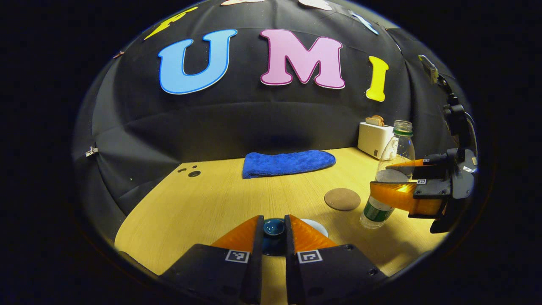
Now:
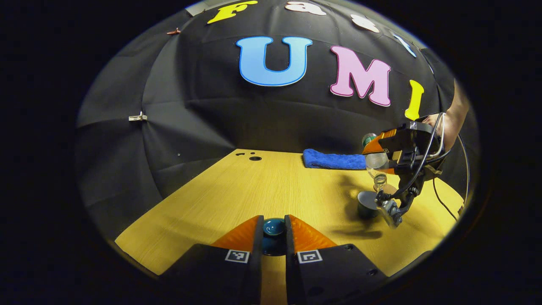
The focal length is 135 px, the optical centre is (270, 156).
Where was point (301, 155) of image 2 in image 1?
[243, 162]
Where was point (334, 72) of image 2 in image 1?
[265, 59]
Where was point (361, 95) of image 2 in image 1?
[304, 80]
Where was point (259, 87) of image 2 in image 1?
[180, 96]
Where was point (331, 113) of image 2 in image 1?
[267, 108]
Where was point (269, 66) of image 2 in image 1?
[187, 70]
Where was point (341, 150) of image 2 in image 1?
[290, 148]
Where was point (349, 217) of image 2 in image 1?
hidden
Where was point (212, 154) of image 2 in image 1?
[160, 173]
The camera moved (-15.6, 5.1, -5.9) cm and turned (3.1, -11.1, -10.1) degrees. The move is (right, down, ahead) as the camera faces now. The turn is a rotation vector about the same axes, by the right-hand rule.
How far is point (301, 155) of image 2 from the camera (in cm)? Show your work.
Match in image 1: (243, 162)
Lens distortion: small
Corrected for the turn = (243, 162) rotated by (-3.1, 11.1, 10.1) degrees = (268, 167)
Parallax in x = 268 - 301 = -33 px
Pixels from centre = 268 - 270 = -2 px
Depth = (focal length * move right - pixels from centre * move ahead) / parallax = (135 * (-15.6) - (-2) * (-5.9)) / (-33) = (-2106 - 11.8) / (-33) = -2117.8 / (-33) = 64.2 cm
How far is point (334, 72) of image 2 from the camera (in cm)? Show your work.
Match in image 1: (265, 59)
Lens distortion: too large to triangulate
Depth by eye ~ 43.2 cm
